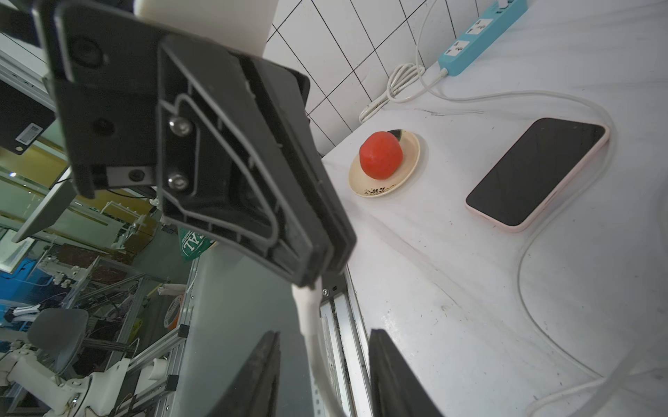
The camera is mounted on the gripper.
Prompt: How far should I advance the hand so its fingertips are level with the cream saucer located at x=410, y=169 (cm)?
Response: Estimated 33.6 centimeters.

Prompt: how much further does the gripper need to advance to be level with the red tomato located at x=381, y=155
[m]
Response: The red tomato located at x=381, y=155: 0.345 meters.

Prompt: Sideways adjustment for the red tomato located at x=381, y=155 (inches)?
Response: 3.6 inches right, approximately.

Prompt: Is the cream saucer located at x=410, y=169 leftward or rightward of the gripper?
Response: Right.

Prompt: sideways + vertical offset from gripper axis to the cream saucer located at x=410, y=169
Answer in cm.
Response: It's 14.3 centimeters right and 3.8 centimeters down in the gripper's frame.

